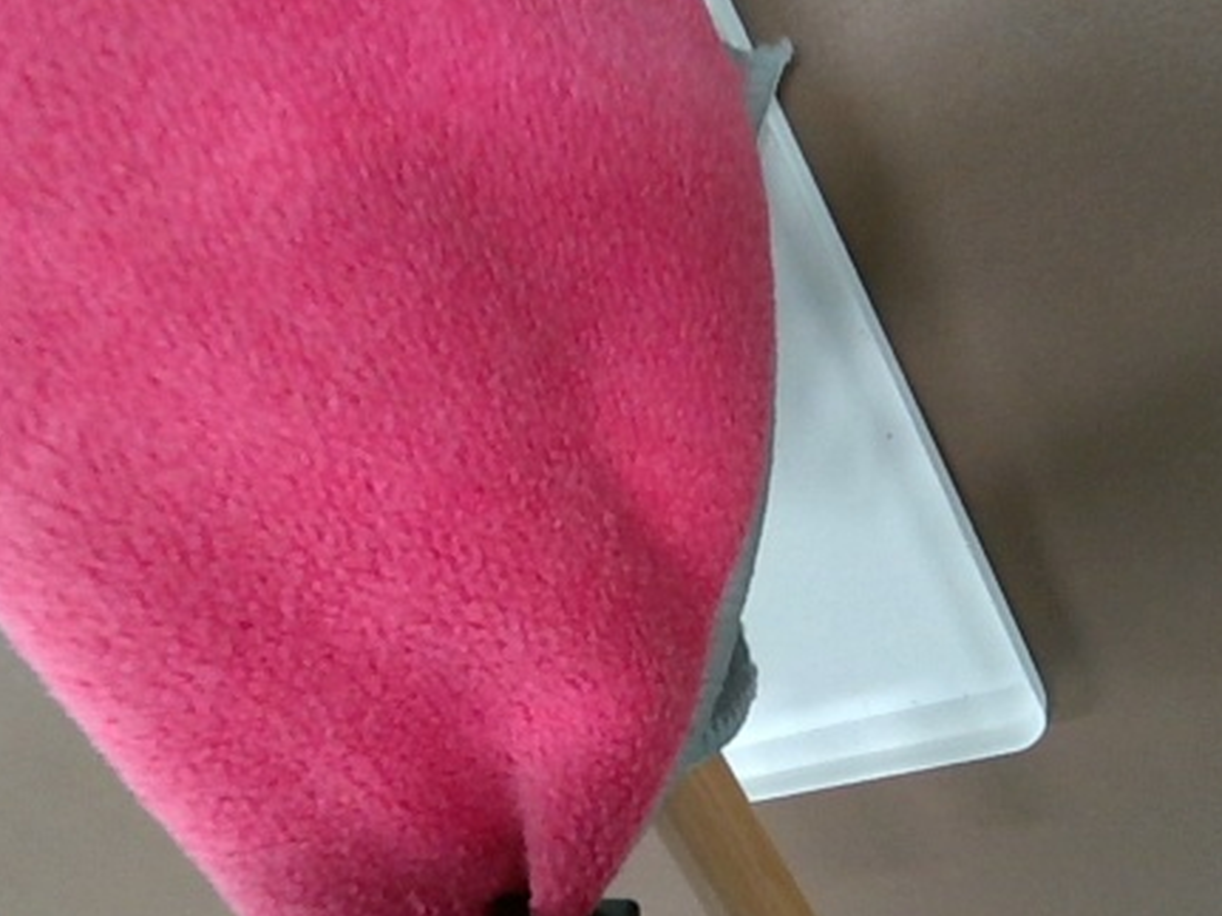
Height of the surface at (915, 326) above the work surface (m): 0.000
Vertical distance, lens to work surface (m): 0.219
